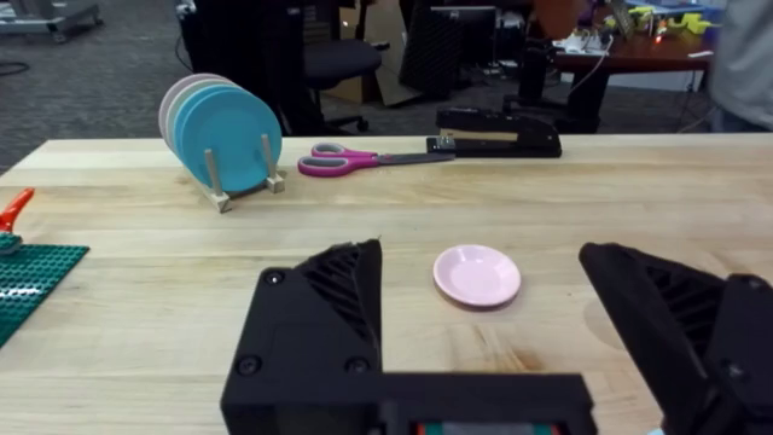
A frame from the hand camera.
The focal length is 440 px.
The black stapler measures 60 mm across.
Edge to edge, the pink plate seen at x=476, y=272 spans 79 mm.
Between the pink plate seen at x=476, y=272 and the black stapler seen at x=481, y=133, the distance is 244 mm.
